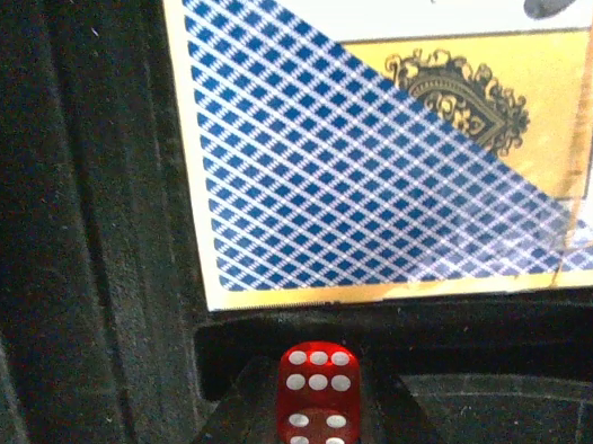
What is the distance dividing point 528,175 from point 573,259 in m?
0.02

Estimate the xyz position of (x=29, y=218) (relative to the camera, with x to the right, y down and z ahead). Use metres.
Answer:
(-0.064, -0.001, 0.107)

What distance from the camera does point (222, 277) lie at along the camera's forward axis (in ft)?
0.28

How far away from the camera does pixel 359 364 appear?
0.09 metres

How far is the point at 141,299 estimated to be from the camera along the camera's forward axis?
113 millimetres

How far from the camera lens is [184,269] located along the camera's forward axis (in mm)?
92

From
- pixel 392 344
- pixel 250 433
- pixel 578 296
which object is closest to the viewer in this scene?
pixel 250 433

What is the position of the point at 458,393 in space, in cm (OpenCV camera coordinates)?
(3.8, 4.1, 10.3)

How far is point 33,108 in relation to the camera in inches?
3.94

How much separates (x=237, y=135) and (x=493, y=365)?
0.08 m

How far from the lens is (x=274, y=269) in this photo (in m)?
0.08

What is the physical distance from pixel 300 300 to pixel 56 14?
0.08 metres

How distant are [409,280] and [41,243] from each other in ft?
0.29

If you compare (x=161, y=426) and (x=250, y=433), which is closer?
(x=250, y=433)

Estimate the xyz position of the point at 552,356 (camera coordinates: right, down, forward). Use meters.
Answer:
(0.063, 0.033, 0.105)

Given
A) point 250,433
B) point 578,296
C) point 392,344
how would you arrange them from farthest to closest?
point 392,344 > point 578,296 > point 250,433

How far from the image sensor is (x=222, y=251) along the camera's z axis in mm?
83

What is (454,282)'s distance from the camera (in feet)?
0.28

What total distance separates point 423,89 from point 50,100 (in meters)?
0.08

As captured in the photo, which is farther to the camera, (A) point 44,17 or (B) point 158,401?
(B) point 158,401

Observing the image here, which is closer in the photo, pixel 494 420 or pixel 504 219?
pixel 504 219

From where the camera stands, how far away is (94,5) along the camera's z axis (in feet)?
0.31

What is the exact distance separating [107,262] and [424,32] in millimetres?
88
